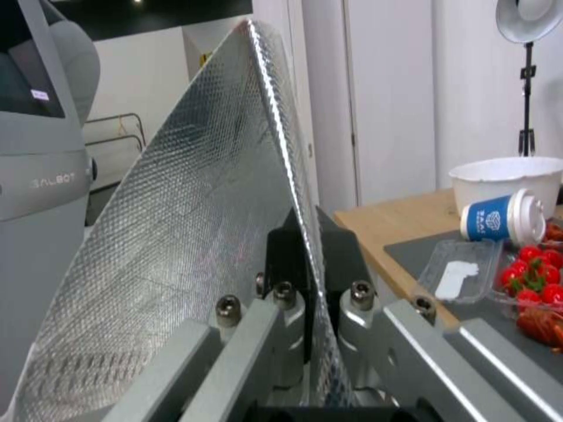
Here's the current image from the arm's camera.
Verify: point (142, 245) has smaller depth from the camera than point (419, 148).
Yes.
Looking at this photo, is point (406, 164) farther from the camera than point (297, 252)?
Yes.
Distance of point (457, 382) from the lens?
Approx. 2.4 in.
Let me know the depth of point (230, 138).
Approx. 6.0 in.
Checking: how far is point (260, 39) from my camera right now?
Approx. 4.8 in.
